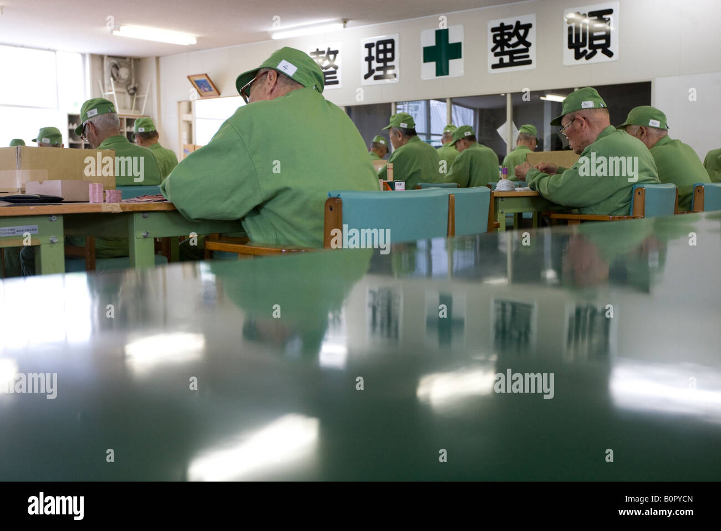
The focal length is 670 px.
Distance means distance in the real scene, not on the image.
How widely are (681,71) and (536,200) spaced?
14.4 feet

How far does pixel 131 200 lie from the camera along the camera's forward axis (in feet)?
7.11

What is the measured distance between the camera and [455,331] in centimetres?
30

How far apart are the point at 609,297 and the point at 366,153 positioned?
2.11 metres

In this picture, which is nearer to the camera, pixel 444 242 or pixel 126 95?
pixel 444 242

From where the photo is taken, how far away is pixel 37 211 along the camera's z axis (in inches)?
75.0

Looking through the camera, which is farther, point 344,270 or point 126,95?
point 126,95

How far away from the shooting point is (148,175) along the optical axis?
13.4ft

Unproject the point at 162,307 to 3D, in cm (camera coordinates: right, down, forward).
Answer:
(-10, 2, 35)

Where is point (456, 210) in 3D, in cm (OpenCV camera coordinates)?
(31, -18, 219)

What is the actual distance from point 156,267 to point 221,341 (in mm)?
248

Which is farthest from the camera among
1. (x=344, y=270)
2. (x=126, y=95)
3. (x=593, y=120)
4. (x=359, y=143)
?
(x=126, y=95)

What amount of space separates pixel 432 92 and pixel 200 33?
3.77 metres

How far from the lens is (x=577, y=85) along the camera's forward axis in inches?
308

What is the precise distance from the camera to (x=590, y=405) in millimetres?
207

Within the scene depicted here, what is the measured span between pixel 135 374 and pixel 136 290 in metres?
0.18

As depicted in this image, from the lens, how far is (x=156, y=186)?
125 inches

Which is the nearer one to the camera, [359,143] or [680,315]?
[680,315]

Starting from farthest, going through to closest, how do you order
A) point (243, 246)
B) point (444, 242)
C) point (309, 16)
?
point (309, 16), point (243, 246), point (444, 242)

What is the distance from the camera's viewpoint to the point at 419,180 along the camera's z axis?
5.93m

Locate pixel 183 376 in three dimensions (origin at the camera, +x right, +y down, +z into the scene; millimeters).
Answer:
(-60, 38, 229)

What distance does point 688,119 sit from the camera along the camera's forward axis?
23.7ft

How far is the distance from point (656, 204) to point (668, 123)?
460cm
